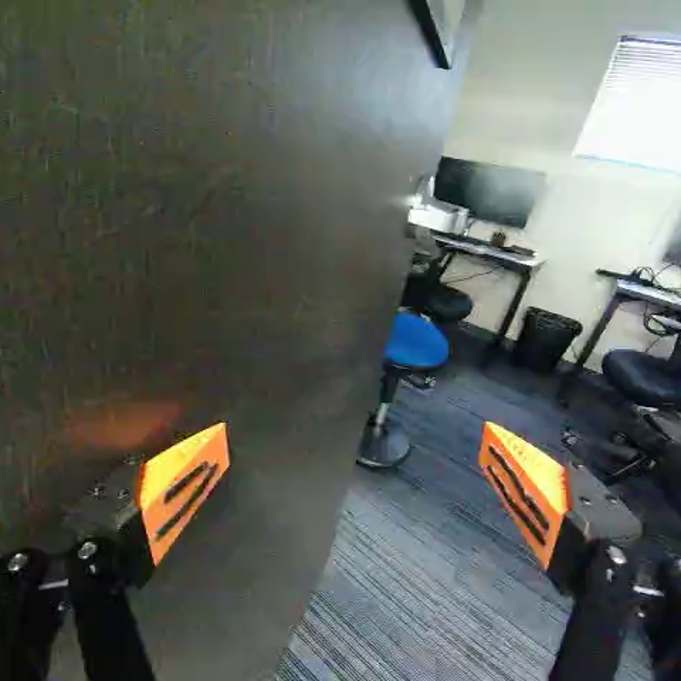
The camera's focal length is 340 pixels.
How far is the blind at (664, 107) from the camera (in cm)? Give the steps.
Real size ≈ 68.7 cm
Edges: (653, 167), (679, 36)
Apparent size = √((679 - 653)² + (167 - 36)²) = 134 px
Distance = focal length · real size / apparent size = 340 · 68.7 / 134 = 174.3 cm
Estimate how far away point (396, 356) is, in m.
1.084
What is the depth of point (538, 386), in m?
2.252
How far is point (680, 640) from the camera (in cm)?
8.6
